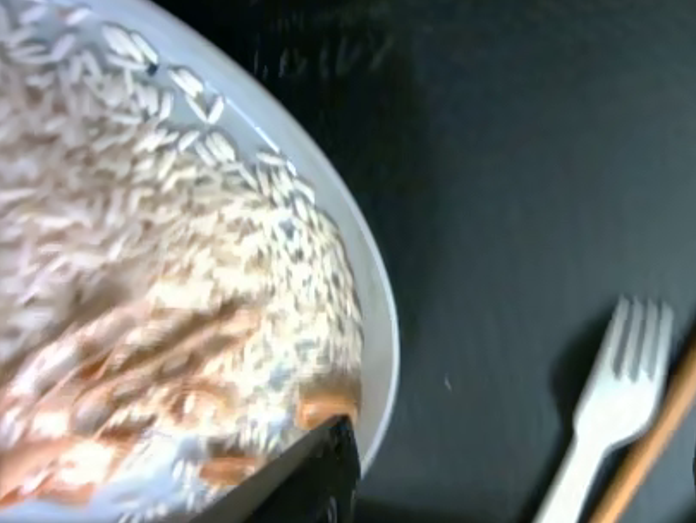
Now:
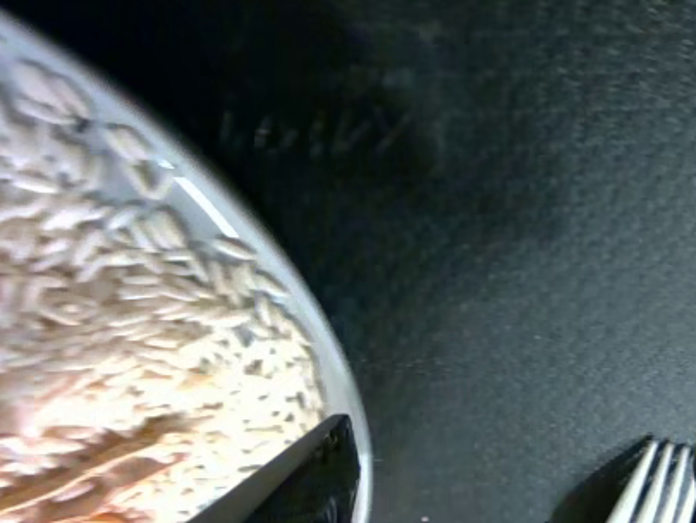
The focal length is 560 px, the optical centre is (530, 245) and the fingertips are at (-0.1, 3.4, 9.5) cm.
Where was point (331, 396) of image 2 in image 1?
[359, 275]
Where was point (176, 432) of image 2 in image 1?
[245, 311]
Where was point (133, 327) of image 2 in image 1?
[205, 225]
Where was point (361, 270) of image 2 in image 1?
[370, 169]
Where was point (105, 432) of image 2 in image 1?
[193, 313]
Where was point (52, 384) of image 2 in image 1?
[154, 271]
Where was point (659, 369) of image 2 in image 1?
[622, 234]
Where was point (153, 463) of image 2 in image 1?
[231, 338]
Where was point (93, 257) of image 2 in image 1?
[170, 172]
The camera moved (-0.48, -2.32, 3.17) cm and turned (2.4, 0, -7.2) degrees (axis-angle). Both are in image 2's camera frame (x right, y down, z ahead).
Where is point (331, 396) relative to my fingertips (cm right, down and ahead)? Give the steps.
In image 1: (359, 275)
Lens distortion: small
With the camera's turn undone = (359, 275) rotated by (-2.4, 0, 7.2) degrees = (355, 277)
Shift in y = 277 − 396 = -119 px
Pixels from centre = 277 − 245 = 32 px
Depth = (focal length × move down − pixels from centre × move ahead) ÷ shift = (560 × (-2.32) − 32 × 3.17) ÷ (-119) = (-1299.2 − 101.44) ÷ (-119) = -1400.64 ÷ (-119) = 11.8 cm
Right of the camera = (x − centre x) × depth ÷ focal length = (331 − 530) × 11.8 ÷ 560 = -4.2 cm
Down from the camera = (y − centre y) × depth ÷ focal length = (396 − 245) × 11.8 ÷ 560 = 3.2 cm
Offset = (right, down, depth) − fingertips = (-4.2, 3.2, 11.8) − (-0.1, 3.4, 9.5) = (-4.1, -0.2, 2.3) cm
Would closing now pinch that exact spot? no
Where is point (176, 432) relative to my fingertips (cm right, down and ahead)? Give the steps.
In image 1: (245, 311)
Lens distortion: small
With the camera's turn undone = (245, 311) rotated by (-2.4, 0, 7.2) degrees = (236, 298)
Shift in y = 298 − 432 = -134 px
Pixels from centre = 298 − 245 = 53 px
Depth = (focal length × move down − pixels from centre × move ahead) ÷ shift = (560 × (-2.32) − 53 × 3.17) ÷ (-134) = (-1299.2 − 168.01) ÷ (-134) = -1467.21 ÷ (-134) = 10.9 cm
Right of the camera = (x − centre x) × depth ÷ focal length = (176 − 530) × 10.9 ÷ 560 = -6.9 cm
Down from the camera = (y − centre y) × depth ÷ focal length = (432 − 245) × 10.9 ÷ 560 = 3.6 cm
Offset = (right, down, depth) − fingertips = (-6.9, 3.6, 10.9) − (-0.1, 3.4, 9.5) = (-6.8, 0.2, 1.4) cm
Would closing now pinch that exact spot? no
